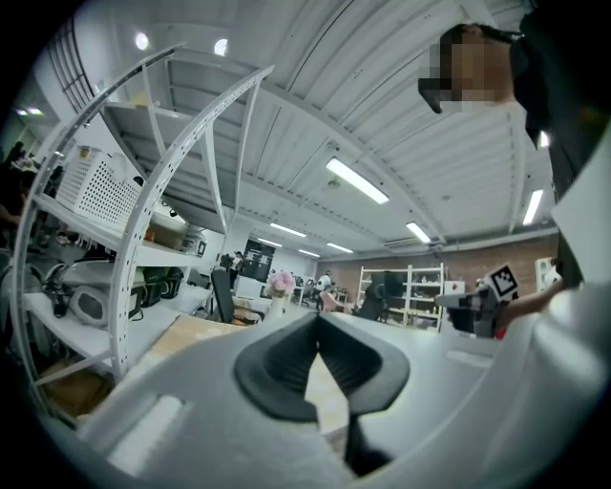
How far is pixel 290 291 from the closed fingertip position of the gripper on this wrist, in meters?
0.544

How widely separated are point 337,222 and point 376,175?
70.69 inches

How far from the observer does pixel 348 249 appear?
558.5 centimetres

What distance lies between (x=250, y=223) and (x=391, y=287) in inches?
207.43

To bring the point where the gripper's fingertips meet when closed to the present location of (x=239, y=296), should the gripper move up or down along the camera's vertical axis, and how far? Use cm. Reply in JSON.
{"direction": "down", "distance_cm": 65.5}

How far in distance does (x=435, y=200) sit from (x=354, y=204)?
1.749 metres

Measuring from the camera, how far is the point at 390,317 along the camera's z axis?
13.290 feet

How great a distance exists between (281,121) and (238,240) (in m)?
3.944

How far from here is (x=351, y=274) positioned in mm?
6198

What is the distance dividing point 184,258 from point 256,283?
1.385 m

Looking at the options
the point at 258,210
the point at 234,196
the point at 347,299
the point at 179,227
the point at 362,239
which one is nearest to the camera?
the point at 179,227

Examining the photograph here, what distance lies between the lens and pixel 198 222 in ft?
4.797

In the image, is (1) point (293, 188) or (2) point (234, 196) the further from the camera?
(1) point (293, 188)

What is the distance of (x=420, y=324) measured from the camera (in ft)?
10.113

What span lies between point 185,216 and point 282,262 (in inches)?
172.76

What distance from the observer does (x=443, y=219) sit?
2800 mm

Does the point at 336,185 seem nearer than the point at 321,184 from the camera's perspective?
Yes

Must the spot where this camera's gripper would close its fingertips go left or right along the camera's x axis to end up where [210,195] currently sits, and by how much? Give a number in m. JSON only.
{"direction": "left", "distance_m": 0.661}

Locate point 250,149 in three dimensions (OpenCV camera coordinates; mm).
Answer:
(-1094, -1600, 2115)

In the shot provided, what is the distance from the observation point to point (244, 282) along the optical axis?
69.28 inches

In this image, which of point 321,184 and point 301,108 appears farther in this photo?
point 321,184

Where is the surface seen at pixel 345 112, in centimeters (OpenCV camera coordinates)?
(36.7, -154.1, 134.1)

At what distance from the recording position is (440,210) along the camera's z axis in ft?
8.381

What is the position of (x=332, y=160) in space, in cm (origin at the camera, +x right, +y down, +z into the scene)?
(24.0, -105.0, 170.8)

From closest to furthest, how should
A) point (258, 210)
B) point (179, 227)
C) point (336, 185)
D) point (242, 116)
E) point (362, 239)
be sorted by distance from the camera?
1. point (242, 116)
2. point (179, 227)
3. point (336, 185)
4. point (258, 210)
5. point (362, 239)

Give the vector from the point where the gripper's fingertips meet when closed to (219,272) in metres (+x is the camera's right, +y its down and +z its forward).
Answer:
(-0.775, 0.195, 0.917)

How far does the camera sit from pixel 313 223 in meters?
4.637
